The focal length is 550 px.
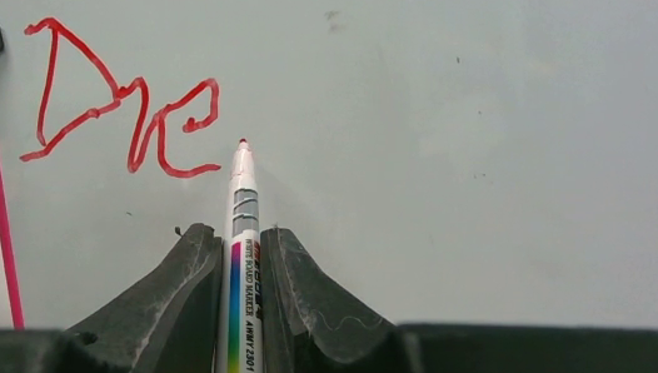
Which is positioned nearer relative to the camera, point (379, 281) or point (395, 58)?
point (395, 58)

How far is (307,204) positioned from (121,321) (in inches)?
6.19

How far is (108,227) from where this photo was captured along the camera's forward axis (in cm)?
24.2

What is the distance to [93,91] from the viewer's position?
227 millimetres

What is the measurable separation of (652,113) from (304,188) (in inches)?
5.19

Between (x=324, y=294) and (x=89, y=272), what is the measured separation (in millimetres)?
192

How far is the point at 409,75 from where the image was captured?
217 mm

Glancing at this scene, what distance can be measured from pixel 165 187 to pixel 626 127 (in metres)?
0.184

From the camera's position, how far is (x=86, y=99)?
22.8 cm

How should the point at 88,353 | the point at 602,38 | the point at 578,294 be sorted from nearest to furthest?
1. the point at 88,353
2. the point at 602,38
3. the point at 578,294

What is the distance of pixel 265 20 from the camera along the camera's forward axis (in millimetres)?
216

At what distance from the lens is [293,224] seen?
0.235 meters

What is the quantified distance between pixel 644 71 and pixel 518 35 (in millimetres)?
46

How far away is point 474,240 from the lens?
23.1 centimetres

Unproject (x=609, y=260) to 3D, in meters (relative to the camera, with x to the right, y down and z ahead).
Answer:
(0.108, 0.029, 0.229)

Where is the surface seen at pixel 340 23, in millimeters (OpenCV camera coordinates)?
(4, -64, 214)

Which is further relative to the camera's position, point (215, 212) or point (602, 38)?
point (215, 212)

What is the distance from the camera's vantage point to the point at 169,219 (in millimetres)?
239

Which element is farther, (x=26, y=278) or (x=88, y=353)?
(x=26, y=278)

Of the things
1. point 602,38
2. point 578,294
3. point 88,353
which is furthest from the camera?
point 578,294

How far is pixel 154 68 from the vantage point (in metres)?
0.223

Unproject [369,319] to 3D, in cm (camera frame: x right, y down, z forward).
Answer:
(0.6, 2.0, 8.4)

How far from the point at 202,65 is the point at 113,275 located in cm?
10.8
